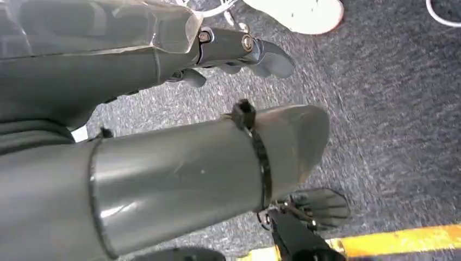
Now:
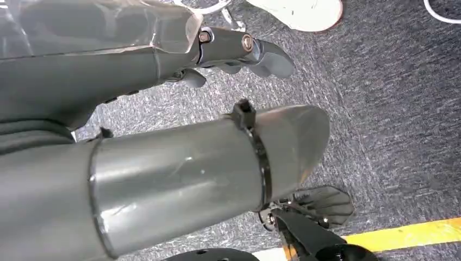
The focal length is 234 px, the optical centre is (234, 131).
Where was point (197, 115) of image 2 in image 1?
[200, 115]
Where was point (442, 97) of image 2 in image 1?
[442, 101]
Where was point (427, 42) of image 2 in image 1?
[428, 46]
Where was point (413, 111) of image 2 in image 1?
[413, 115]
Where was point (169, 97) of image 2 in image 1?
[174, 97]
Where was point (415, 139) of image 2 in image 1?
[414, 144]
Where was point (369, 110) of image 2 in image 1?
[368, 113]
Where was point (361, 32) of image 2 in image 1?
[361, 35]
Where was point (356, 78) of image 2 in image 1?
[356, 81]
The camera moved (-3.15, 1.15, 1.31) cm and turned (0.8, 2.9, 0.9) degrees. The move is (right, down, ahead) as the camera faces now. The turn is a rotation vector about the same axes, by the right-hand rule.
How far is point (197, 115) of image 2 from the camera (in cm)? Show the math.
In image 1: (200, 115)
Lens distortion: small
Corrected for the turn = (200, 115) rotated by (-0.8, -2.9, -0.9) degrees = (188, 119)
Parallax in x = 188 - 197 = -9 px, too small to triangulate
Depth ~ 75.6 cm
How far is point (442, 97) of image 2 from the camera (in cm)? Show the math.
In image 1: (442, 101)
Lens distortion: small
Corrected for the turn = (442, 101) rotated by (-0.8, -2.9, -0.9) degrees = (421, 102)
Parallax in x = 421 - 442 = -21 px
Pixels from centre = 421 - 234 = 187 px
Depth = (focal length * move right - pixels from centre * move ahead) / parallax = (234 * (-3.15) - 187 * 1.31) / (-21) = (-737.1 - 244.97) / (-21) = -982.07 / (-21) = 46.8 cm
